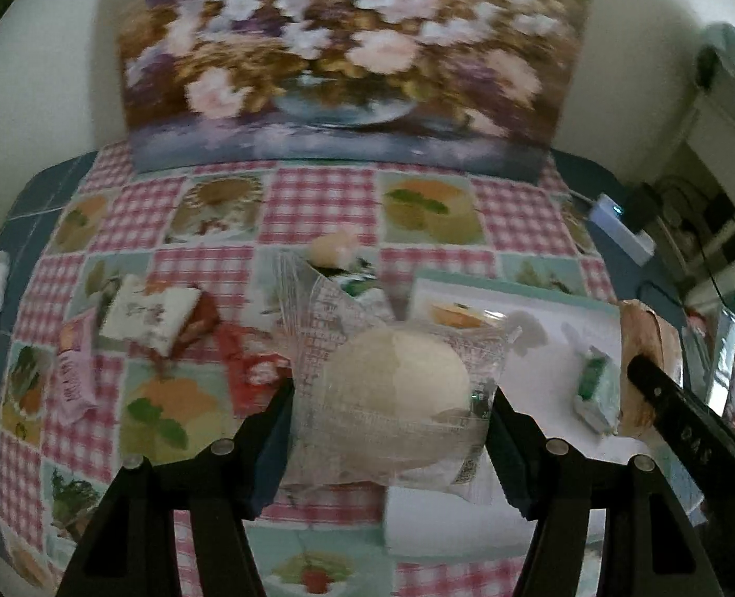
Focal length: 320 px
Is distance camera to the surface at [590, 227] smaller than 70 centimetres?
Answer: Yep
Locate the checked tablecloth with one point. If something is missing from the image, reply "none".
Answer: [314, 193]
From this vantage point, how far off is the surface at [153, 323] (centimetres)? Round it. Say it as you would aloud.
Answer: Twenty-one centimetres
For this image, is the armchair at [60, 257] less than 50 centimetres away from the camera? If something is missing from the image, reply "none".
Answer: none
